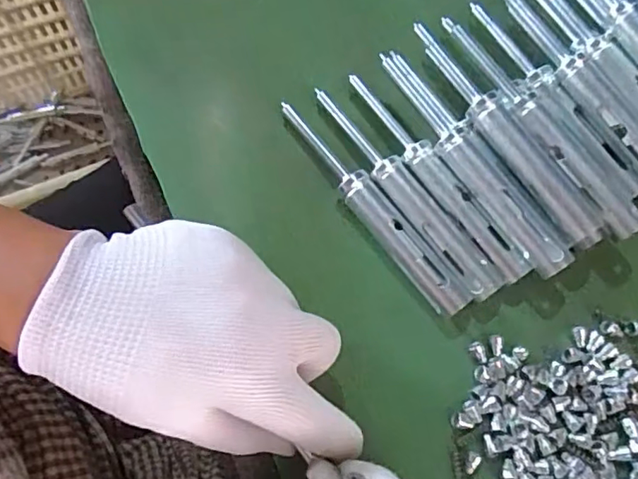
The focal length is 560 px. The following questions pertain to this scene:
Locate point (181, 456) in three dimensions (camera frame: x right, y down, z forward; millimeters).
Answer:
(-115, 181, 461)

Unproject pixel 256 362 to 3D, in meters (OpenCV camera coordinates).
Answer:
(-0.023, 0.046, 0.208)

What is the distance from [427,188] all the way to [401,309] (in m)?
0.066

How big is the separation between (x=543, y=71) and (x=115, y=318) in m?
0.264

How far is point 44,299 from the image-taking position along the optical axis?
0.663 ft

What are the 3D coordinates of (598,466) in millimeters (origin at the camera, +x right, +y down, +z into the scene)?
(129, 105, 263)

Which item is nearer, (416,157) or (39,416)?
(416,157)

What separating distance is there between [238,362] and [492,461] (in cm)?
13.8

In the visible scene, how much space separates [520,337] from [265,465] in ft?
0.467

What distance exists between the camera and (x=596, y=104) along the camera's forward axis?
0.305 m

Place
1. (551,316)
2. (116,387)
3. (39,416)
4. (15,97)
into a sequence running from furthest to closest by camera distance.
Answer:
1. (15,97)
2. (39,416)
3. (551,316)
4. (116,387)

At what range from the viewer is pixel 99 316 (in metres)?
0.203

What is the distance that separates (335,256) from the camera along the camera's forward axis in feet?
0.945

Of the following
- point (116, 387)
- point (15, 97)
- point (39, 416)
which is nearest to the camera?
point (116, 387)

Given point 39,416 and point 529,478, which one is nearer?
point 529,478

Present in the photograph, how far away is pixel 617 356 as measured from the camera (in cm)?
28.2

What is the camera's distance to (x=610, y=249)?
303mm

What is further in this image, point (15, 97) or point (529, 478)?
point (15, 97)

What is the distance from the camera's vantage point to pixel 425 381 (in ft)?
0.906

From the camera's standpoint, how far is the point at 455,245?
291 mm

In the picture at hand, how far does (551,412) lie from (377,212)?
12.7 cm

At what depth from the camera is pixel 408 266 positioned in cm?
28.8

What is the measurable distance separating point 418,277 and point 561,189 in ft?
0.281
